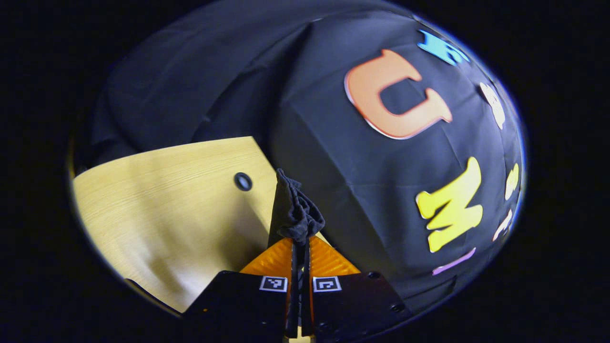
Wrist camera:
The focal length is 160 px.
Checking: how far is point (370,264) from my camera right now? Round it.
Around 20 inches
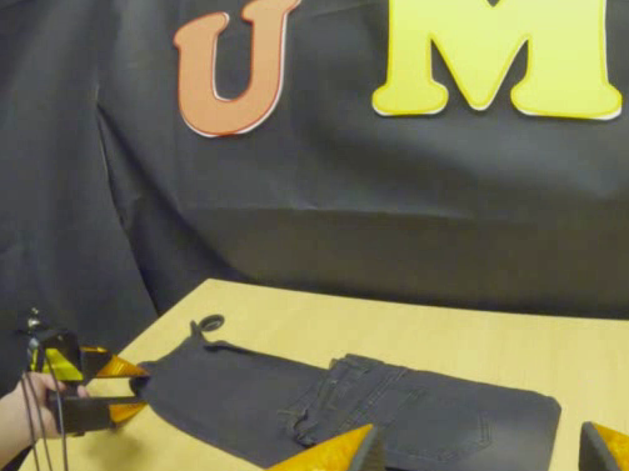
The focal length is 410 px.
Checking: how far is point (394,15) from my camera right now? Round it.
Around 20 inches
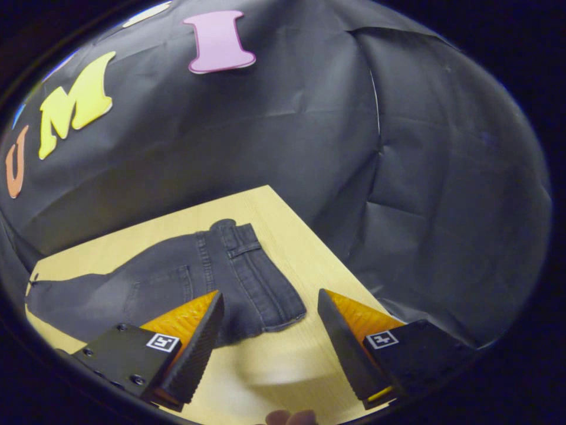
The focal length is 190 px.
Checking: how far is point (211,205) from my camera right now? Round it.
Around 18 inches
